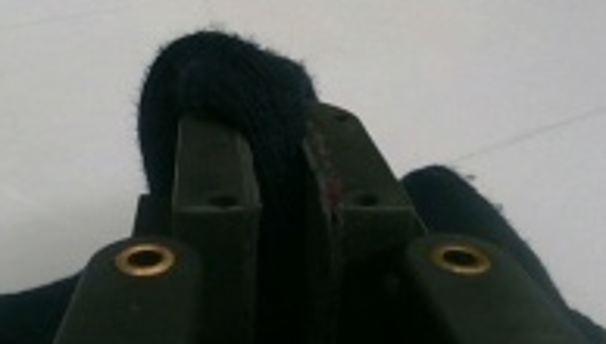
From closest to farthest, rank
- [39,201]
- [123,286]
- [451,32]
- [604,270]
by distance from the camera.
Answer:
[123,286]
[39,201]
[604,270]
[451,32]

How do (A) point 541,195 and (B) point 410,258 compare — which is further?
(A) point 541,195

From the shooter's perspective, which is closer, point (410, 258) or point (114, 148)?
point (410, 258)

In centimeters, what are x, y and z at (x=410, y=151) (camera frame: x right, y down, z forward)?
(3.7, -0.7, 24.3)

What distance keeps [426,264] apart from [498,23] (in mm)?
255

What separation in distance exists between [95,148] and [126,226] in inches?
1.18

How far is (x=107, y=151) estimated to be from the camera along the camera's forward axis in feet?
0.665

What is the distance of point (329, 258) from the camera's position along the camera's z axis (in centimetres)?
8.7

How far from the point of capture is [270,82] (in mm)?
106

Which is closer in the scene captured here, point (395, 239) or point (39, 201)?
point (395, 239)

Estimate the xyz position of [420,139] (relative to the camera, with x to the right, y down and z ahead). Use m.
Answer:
(0.041, -0.011, 0.248)

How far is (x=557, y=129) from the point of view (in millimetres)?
276

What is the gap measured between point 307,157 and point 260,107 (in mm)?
11

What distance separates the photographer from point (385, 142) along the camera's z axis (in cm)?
24.2

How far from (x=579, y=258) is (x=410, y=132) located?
0.228ft

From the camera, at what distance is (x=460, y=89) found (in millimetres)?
274

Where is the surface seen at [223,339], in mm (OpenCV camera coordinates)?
(-10, 21, 84)

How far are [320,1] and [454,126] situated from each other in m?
0.077

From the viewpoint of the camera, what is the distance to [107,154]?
202mm

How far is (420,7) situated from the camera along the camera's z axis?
30.2 cm

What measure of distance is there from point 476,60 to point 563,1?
81 millimetres

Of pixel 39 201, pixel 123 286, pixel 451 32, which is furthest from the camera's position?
pixel 451 32

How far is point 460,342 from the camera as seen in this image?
0.216 feet
